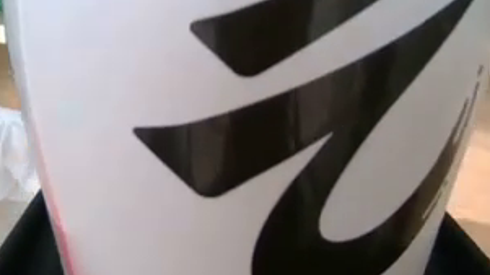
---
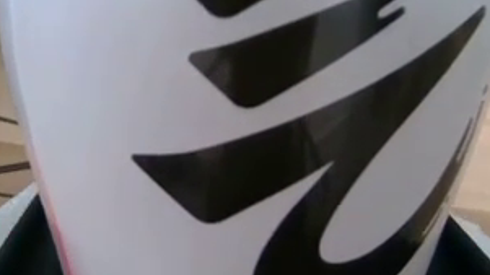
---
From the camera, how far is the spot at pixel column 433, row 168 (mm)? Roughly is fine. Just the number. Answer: 67
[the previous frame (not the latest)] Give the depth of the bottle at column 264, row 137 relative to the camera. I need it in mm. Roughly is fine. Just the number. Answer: 57
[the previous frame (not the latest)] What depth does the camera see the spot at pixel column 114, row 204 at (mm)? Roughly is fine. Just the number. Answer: 62
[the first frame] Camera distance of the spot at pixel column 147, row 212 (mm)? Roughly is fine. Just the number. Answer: 61
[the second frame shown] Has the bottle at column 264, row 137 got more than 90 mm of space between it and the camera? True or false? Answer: False
